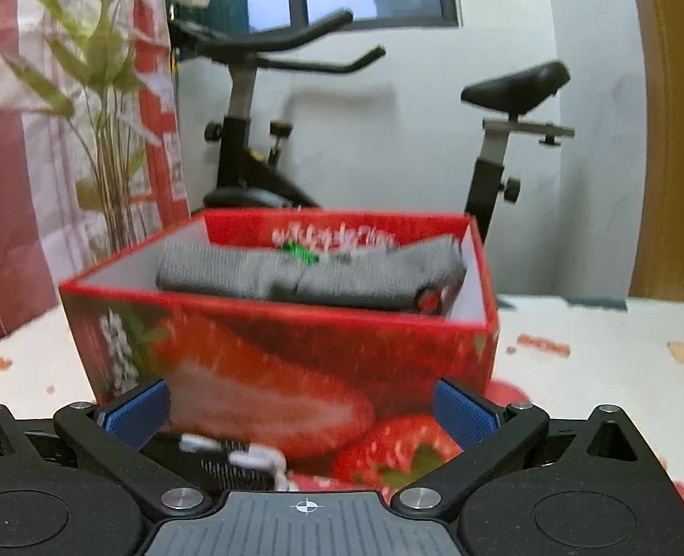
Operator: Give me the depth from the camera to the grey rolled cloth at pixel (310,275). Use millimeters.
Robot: 360
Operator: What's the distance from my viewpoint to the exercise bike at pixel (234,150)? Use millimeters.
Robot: 910
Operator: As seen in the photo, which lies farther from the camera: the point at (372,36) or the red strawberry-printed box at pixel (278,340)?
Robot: point at (372,36)
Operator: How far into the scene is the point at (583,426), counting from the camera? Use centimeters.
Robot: 7.6
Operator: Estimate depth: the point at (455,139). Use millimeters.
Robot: 1049
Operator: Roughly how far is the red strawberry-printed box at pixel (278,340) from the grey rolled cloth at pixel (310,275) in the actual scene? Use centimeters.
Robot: 15.0
